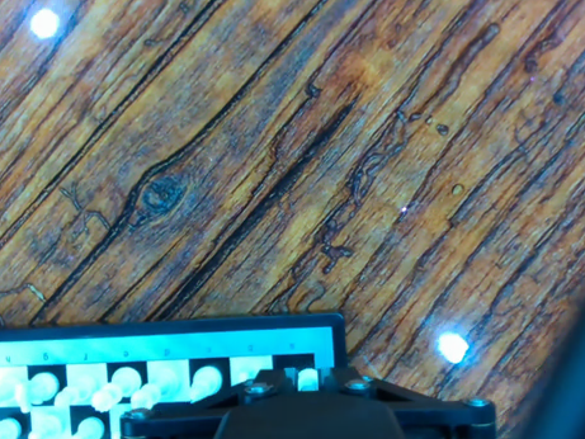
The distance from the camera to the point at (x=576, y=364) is 301 millimetres.
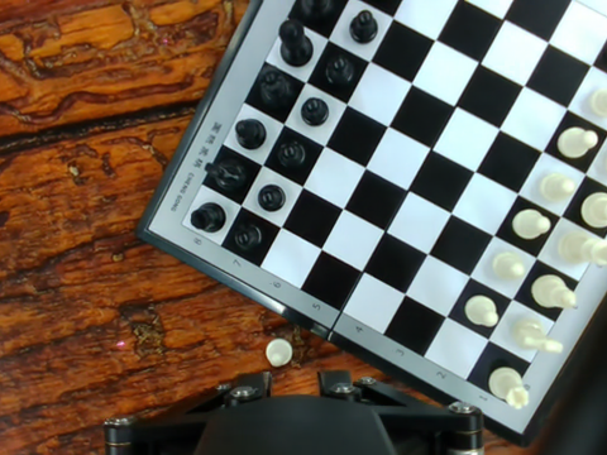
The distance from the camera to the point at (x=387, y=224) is 278 millimetres.
